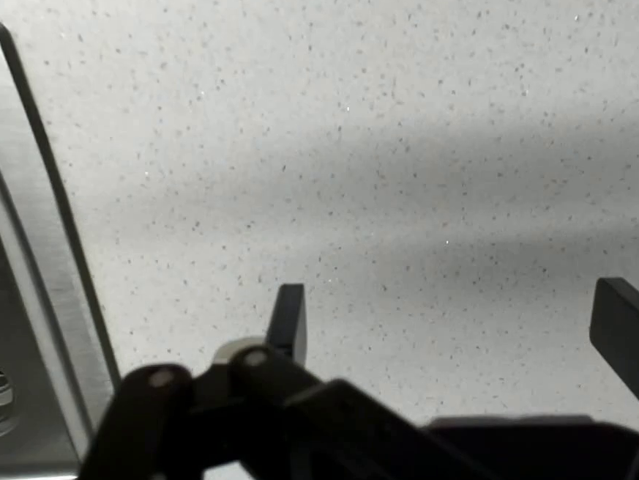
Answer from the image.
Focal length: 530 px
the surface at (348, 273) distance from viewpoint (centimeters): 34
the surface at (582, 283) camera depth (centimeters): 34
the surface at (463, 286) distance from lens (centimeters): 34
the surface at (80, 153) ↔ the surface at (582, 283) distance (centimeters): 32
true distance the surface at (480, 270) to the surface at (325, 177) (centimeters): 12
the surface at (80, 153) depth from viewpoint (centimeters): 32
